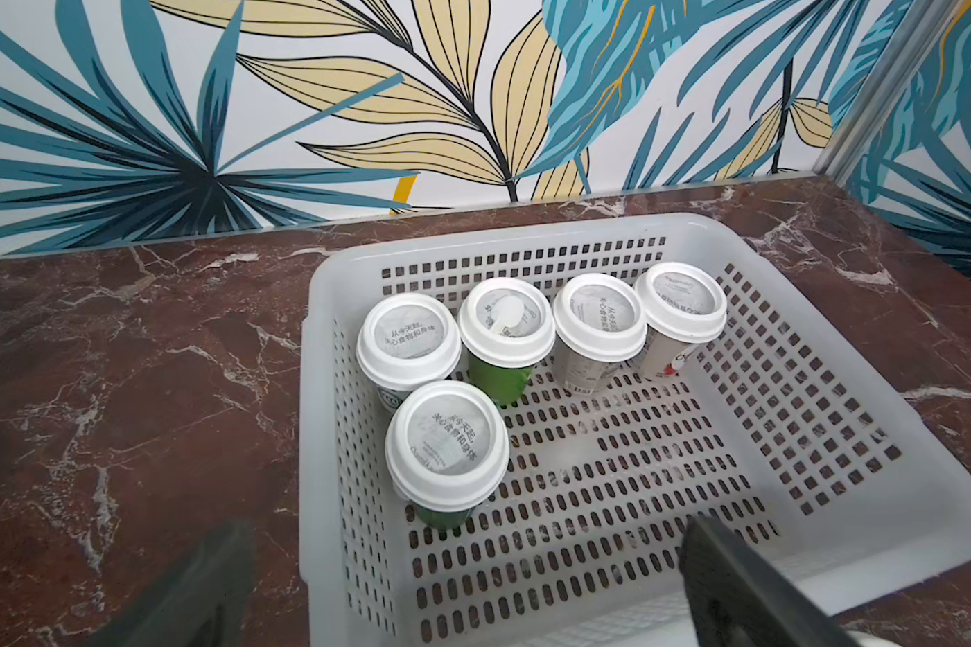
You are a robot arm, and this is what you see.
**Distance the end effector must still advance to draw level with the yogurt cup at <445, 443>? Report lengths in centimeters. Reply in plain English.**
14.0 centimetres along the approach axis.

**Distance the end effector must still advance to draw level with the pale grey-white perforated plastic basket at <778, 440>? Report lengths in centimeters. Reply in plain English.**
19.3 centimetres along the approach axis.

**From the jaws, how far left or right is the pale grey-white perforated plastic basket? Report lengths in centimeters. Reply in plain English.**
For the pale grey-white perforated plastic basket: 23.3 centimetres to the right.

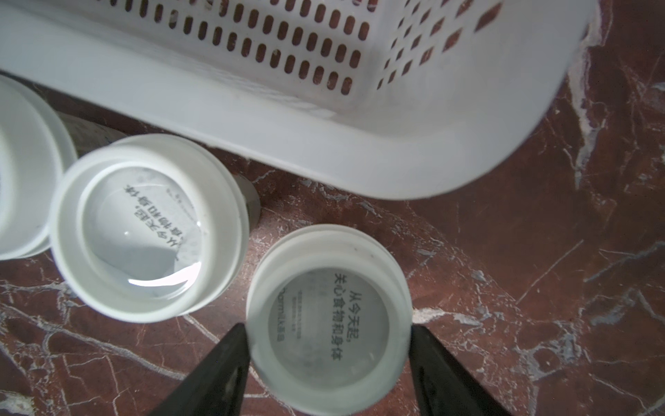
**Distance the end effector must still advance to draw level with the pale perforated basket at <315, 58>? Report lengths in centimeters. Reply in plain English.**
10.7 centimetres along the approach axis.

**Distance the end effector must still advance to draw level with the yogurt cup at <329, 298>? Report lengths in centimeters. Reply in plain English.**
0.7 centimetres along the approach axis.

**From the jaws, how far left or right is the pale perforated basket? Report lengths in centimeters. Reply in plain English.**
For the pale perforated basket: 0.9 centimetres to the left.

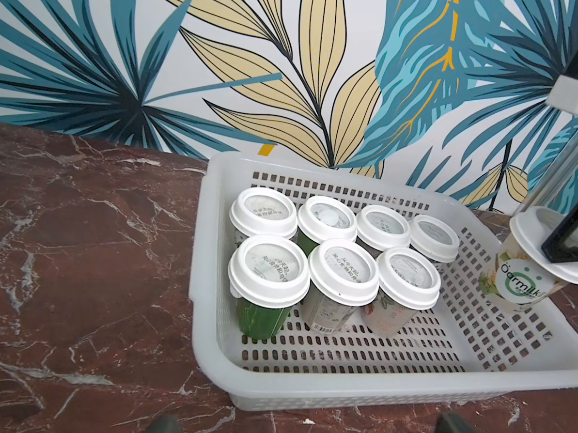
**Distance the end effector must still advance to draw level with the pale grey-white perforated plastic basket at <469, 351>? Report lengths in centimeters. Reply in plain English.**
22.8 centimetres along the approach axis.

**Distance the end effector must still advance to draw level with the yogurt cup at <269, 273>? Report lengths in centimeters. Reply in plain English.**
18.1 centimetres along the approach axis.

**From the jaws, how far left or right is the yogurt cup at <269, 273>? Report lengths in centimeters. Reply in plain English.**
For the yogurt cup at <269, 273>: 3.1 centimetres to the left.

